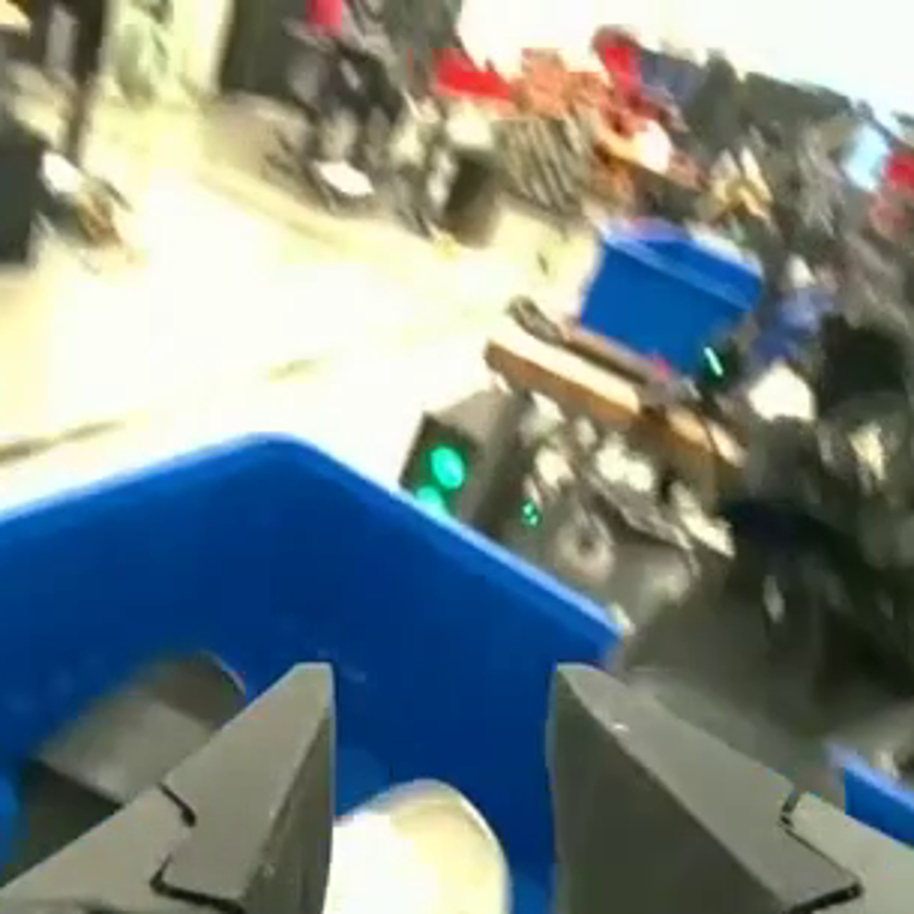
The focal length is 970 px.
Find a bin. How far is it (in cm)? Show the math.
Position in the image: (675, 286)
Endpoints: (600, 260), (737, 322)
Apparent size = √((737 - 600)² + (322 - 260)²) = 150 px
Real size ≈ 33.7 cm
Distance from the camera = focal length × real size / apparent size = 970 × 33.7 / 150 = 217.9 cm
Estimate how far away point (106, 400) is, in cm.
300.7
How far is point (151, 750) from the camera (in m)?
0.509
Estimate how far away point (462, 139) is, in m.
5.616
